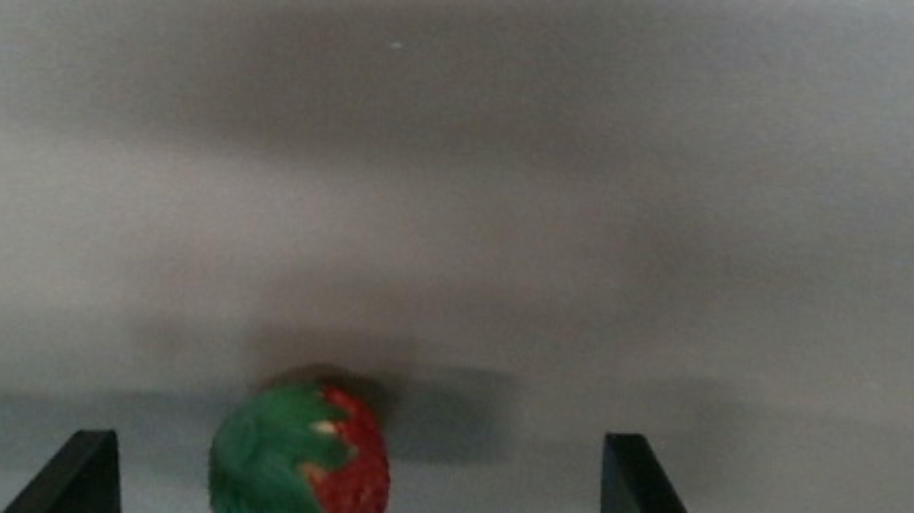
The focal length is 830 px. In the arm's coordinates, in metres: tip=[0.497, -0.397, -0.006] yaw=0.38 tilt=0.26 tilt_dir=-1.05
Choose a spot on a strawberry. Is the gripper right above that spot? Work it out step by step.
Strawberry: pixel (297, 477)
Going straight down, the gripper lands at: (362, 452)
Error right in the image: about -0.010 m
Error up in the image: about 0.013 m (measured in the arm's xy plane; from this camera angle, the point appears below the landing spot)
Image right, in the arm's axes = (cos(yaw), sin(yaw)) = (cos(0.38), sin(0.38)) = (0.929, 0.371)
Image up, in the arm's axes = (-sin(yaw), cos(yaw)) = (-0.371, 0.929)
Move = error right * image right + error up * image up = -0.010 * (0.929, 0.371) + 0.013 * (-0.371, 0.929) = (-0.014, 0.008) m
Goal = tip + move = (0.497, -0.397) + (-0.014, 0.008) = (0.483, -0.389) m
Length of the move = sqrt((-0.014)^2 + 0.008^2) = 0.016 m
Lined up (within 0.02 m)? 0.016 < 0.02, so yes
